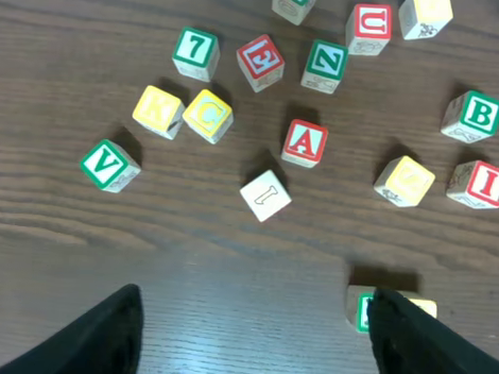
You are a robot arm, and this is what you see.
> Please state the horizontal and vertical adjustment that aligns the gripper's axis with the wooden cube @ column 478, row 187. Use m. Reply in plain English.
The sideways and vertical offset from the gripper's axis to the wooden cube @ column 478, row 187 is 0.177 metres right and 0.049 metres down.
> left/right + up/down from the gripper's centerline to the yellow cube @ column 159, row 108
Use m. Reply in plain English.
Move 0.074 metres left and 0.005 metres up to align with the yellow cube @ column 159, row 108.
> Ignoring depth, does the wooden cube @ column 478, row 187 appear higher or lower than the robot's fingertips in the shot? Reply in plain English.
In the shot, the wooden cube @ column 478, row 187 appears higher than the robot's fingertips.
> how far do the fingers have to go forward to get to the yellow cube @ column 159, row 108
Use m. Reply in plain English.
0.201 metres from the fingertips.
